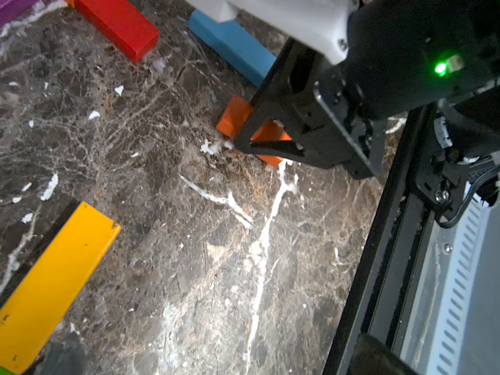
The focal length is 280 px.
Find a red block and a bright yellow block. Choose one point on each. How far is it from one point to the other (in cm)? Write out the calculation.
Red block: at (99, 2), depth: about 21.1 cm
Bright yellow block: at (11, 342), depth: about 15.0 cm
Offset across the image: about 21.3 cm
Depth offset = 21.1 - 15.0 = 6.1 cm
Total distance = sqrt(offset across the image^2 + depth offset^2) = sqrt(21.3^2 + 6.1^2) = 22.2 cm
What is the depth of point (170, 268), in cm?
20.1
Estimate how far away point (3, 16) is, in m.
0.193
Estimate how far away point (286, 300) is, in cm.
22.7
